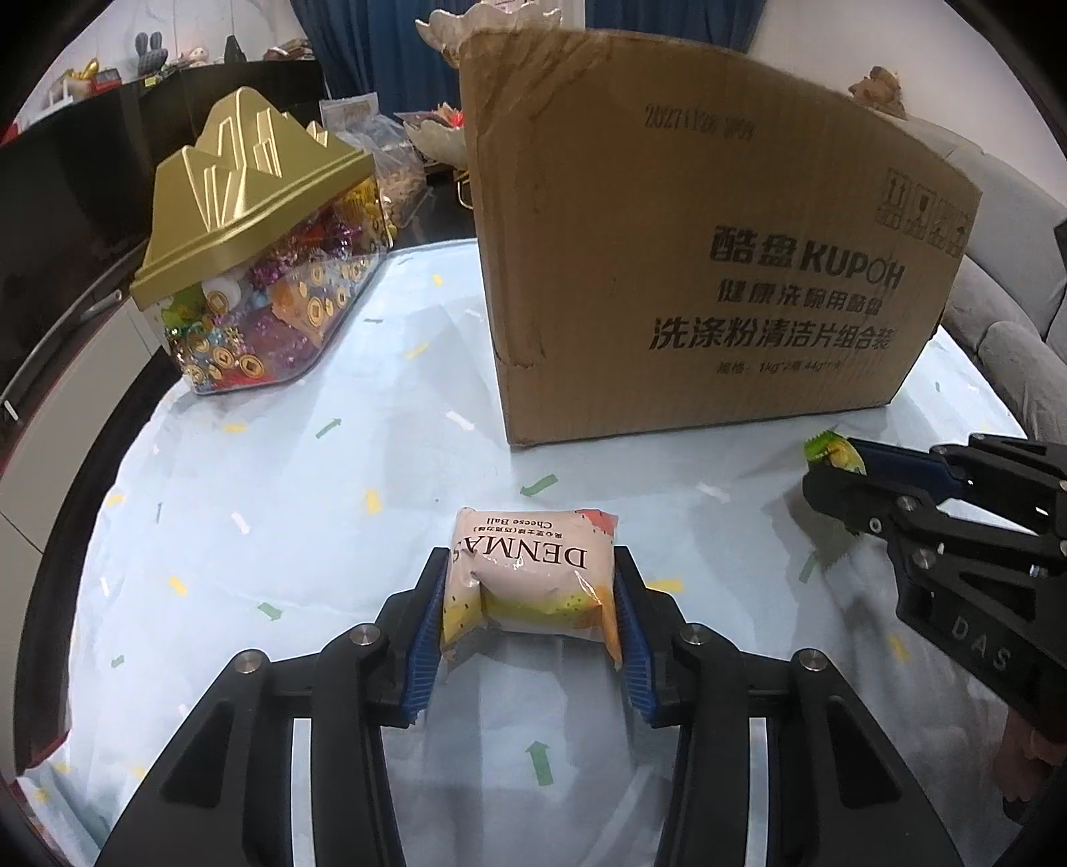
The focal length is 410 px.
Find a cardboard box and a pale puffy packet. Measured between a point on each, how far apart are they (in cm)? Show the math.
Cardboard box: at (705, 239), depth ≈ 10.1 cm
Pale puffy packet: at (520, 570), depth ≈ 9.6 cm
Difference across the image ≈ 10.6 cm
Depth difference = 10.1 - 9.6 = 0.5 cm
Total distance = √(difference across the image² + depth difference²) = √(10.6² + 0.5²) = 10.6 cm
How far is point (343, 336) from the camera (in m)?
0.239
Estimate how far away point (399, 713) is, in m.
0.063
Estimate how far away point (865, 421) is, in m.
0.172
